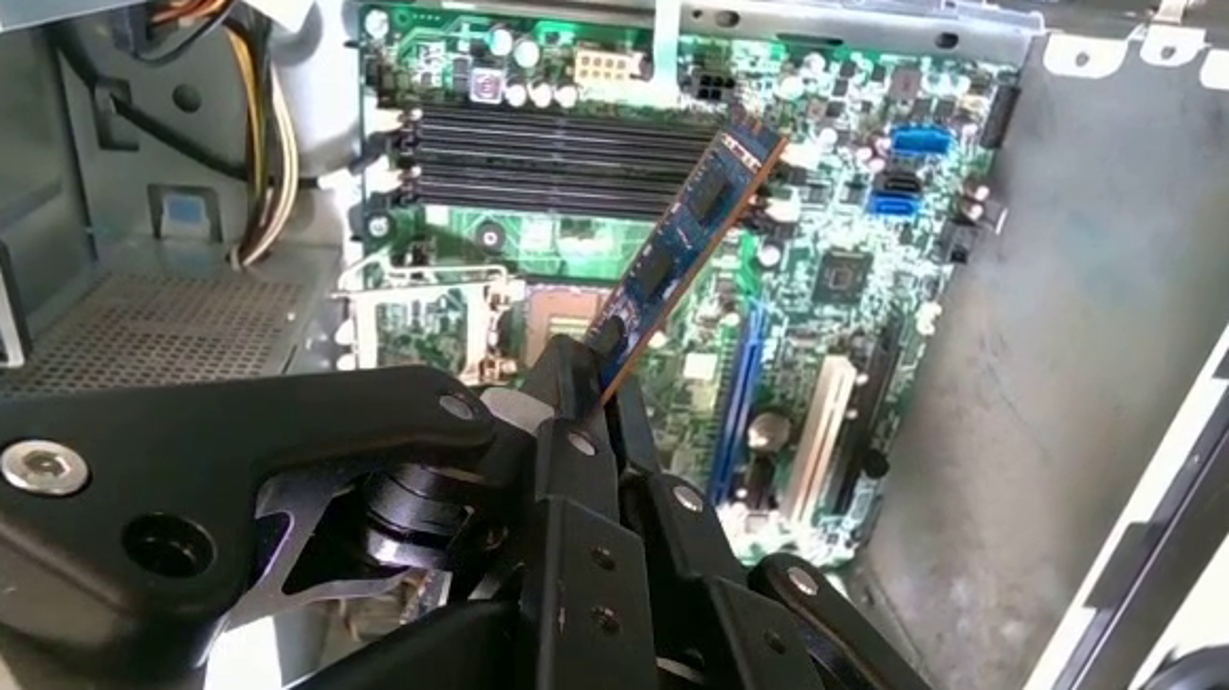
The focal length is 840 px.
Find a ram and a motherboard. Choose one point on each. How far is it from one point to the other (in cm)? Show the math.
Ram: at (690, 231), depth ≈ 13.7 cm
Motherboard: at (828, 231), depth ≈ 33.8 cm
Gap across the image ≈ 10.1 cm
Depth gap = 33.8 − 13.7 = 20.1 cm
Total distance = √(gap across the image² + depth gap²) = √(10.1² + 20.1²) = 22.5 cm
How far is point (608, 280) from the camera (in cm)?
34.4
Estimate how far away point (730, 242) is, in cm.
33.8
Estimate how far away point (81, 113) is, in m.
0.306
